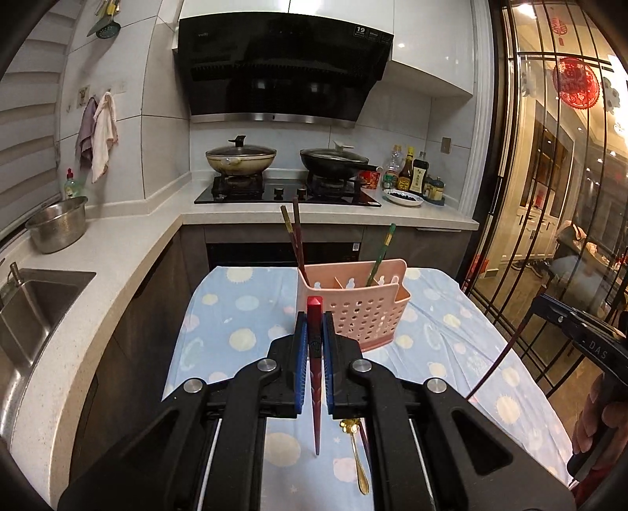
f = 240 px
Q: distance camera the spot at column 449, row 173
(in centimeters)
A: ~117.5 centimeters
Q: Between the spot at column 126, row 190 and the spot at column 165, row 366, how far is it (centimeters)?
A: ~60.6 centimeters
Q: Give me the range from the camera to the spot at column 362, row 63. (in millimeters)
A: ~774 millimeters
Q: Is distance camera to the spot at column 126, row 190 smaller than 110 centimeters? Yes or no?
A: yes
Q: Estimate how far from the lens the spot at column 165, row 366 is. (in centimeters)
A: ~54.4 centimeters
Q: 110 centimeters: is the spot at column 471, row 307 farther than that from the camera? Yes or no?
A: no
